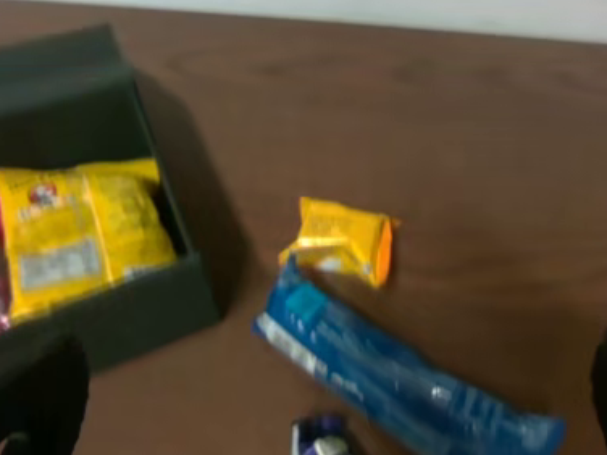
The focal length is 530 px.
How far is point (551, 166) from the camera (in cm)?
44.1
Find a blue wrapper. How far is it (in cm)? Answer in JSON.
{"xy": [457, 426], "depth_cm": 26.1}
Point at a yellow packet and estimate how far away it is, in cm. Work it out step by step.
Position in the image: (343, 244)
Opposite edges: (300, 230), (389, 253)
Apparent span = √((389 − 300)² + (253 − 230)²) = 92 px
True span ≈ 6.2 cm
Depth = focal length × true span ÷ apparent span = 530 × 6.2 ÷ 92 = 35.7 cm
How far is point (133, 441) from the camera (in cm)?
28.9
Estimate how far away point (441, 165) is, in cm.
44.1
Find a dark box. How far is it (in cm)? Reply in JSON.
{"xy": [26, 105], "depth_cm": 36.5}
